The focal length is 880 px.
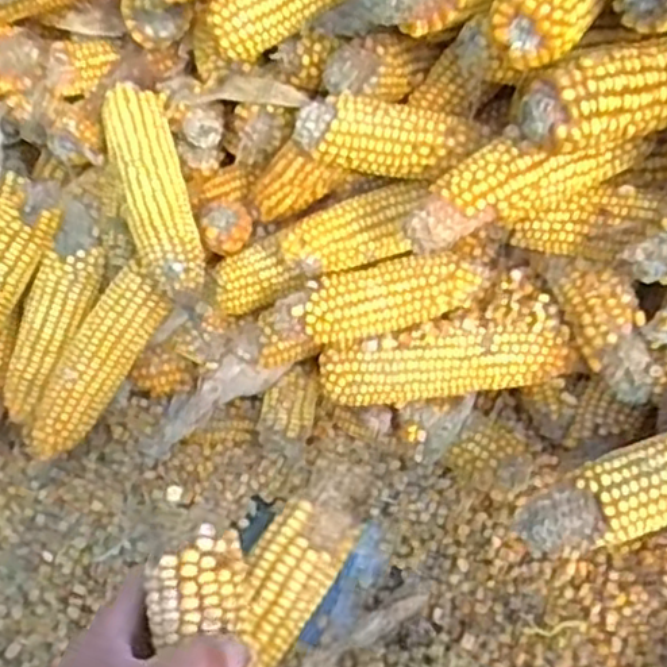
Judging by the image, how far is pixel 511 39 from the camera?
1.603 ft

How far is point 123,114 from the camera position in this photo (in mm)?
689

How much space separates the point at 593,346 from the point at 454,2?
23.7cm

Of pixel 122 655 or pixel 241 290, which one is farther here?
pixel 241 290

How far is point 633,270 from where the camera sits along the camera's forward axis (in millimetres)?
533

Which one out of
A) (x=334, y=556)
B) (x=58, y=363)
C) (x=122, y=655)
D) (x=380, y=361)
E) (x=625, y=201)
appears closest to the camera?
(x=122, y=655)

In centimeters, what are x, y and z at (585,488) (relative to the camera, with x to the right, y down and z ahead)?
(15.0, 9.2, 52.2)

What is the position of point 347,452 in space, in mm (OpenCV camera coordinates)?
(12, 100, 742)

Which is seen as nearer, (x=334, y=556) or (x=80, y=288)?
(x=334, y=556)

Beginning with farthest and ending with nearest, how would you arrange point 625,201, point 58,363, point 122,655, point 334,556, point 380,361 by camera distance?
point 58,363, point 380,361, point 625,201, point 334,556, point 122,655

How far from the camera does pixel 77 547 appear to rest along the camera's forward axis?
0.680 meters

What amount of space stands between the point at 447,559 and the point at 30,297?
0.386 meters

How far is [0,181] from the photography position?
73.6cm

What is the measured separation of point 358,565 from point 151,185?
0.340 metres

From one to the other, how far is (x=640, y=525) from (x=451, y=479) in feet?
0.676

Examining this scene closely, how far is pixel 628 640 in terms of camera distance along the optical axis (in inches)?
24.98

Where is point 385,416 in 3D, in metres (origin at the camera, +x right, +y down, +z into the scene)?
(0.041, 0.066, 0.704)

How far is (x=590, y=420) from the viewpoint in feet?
2.030

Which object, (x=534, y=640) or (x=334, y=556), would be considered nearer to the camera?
(x=334, y=556)

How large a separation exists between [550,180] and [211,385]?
1.038ft

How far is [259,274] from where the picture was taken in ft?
2.226

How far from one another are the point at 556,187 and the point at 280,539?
0.272 metres

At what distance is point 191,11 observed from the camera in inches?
27.14
